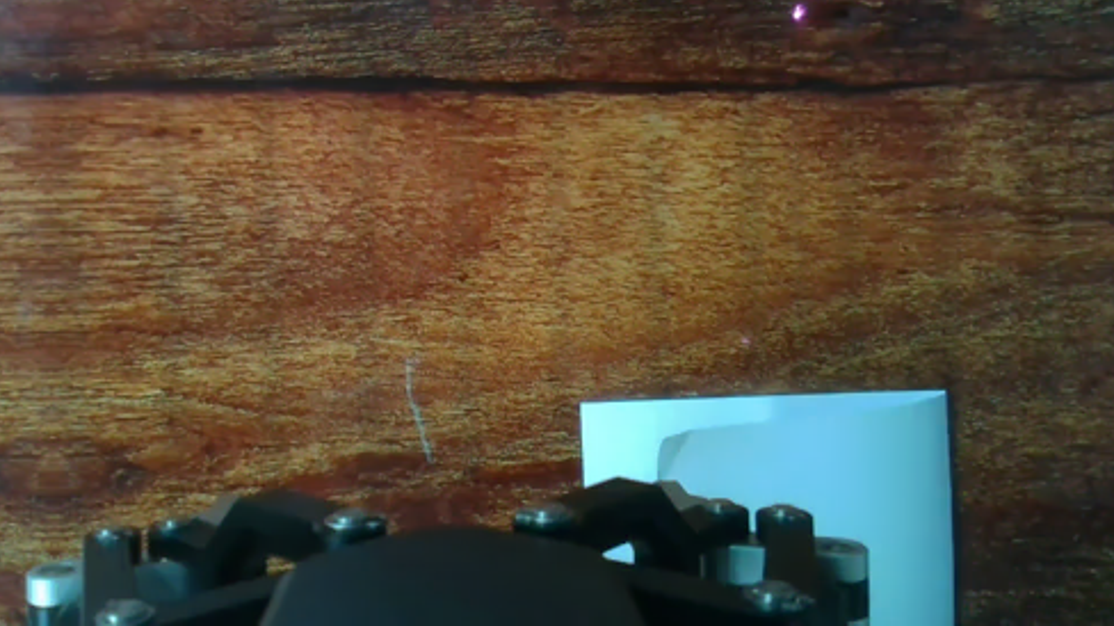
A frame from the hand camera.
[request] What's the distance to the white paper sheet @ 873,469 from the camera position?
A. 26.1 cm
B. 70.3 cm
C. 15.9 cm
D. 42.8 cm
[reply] D. 42.8 cm
